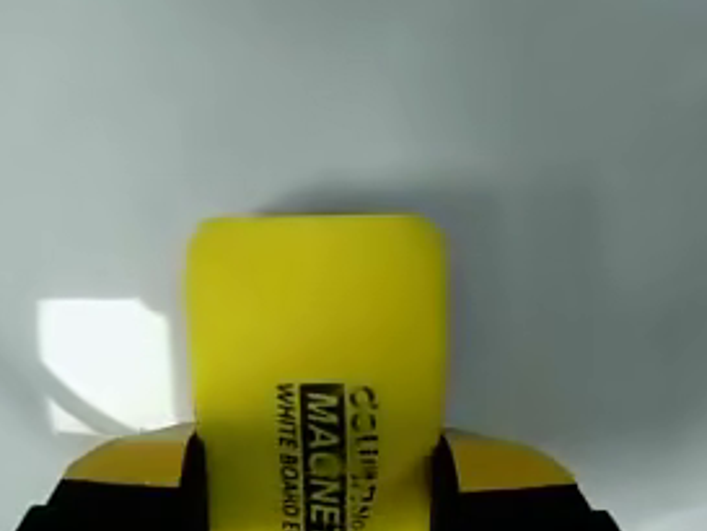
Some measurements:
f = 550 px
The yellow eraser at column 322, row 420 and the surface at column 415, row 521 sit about 0.03 m from each other.
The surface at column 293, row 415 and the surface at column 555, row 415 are 0.08 m apart.
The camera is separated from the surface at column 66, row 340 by 0.13 m.
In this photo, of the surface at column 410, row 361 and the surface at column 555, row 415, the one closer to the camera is the surface at column 410, row 361.
